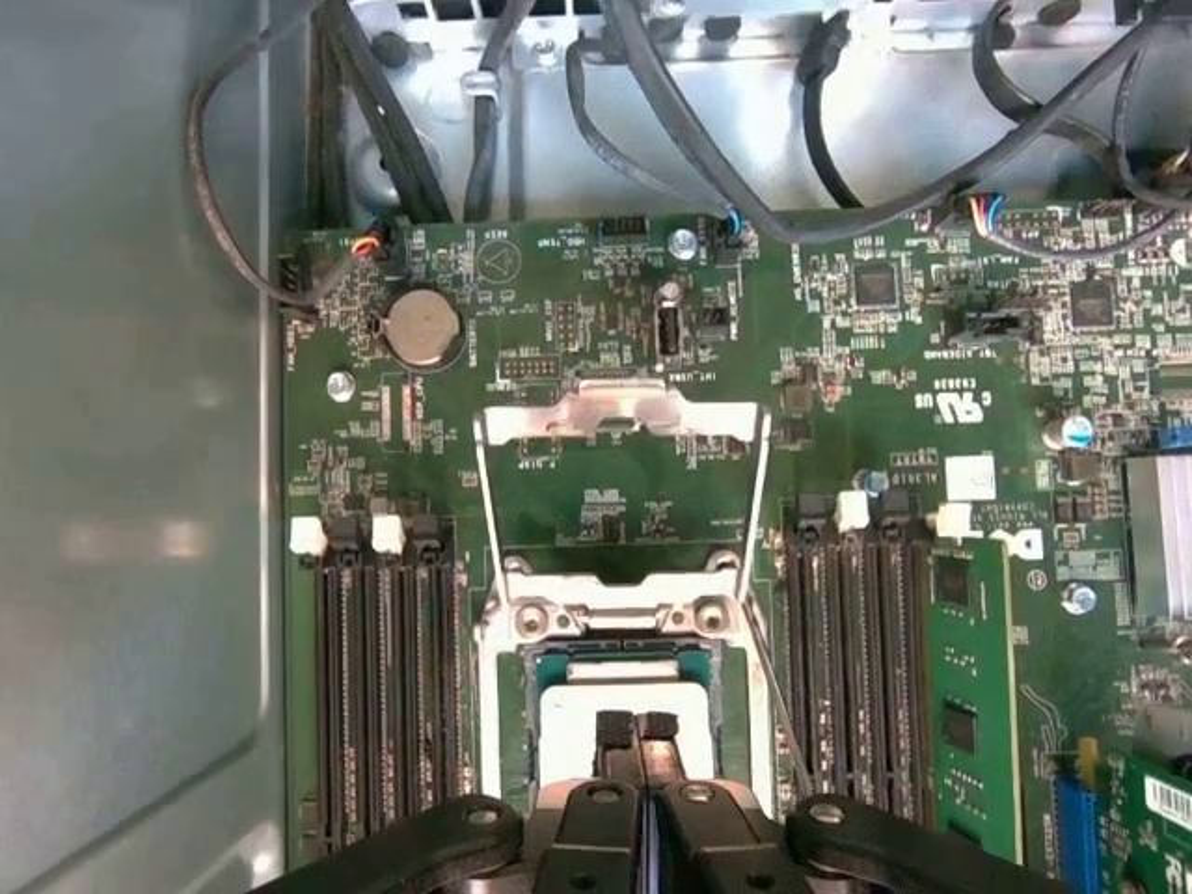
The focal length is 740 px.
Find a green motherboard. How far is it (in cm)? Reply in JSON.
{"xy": [954, 395], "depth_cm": 19.7}
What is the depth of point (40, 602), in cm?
11.8
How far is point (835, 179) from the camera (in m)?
0.20
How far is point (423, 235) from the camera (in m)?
0.20
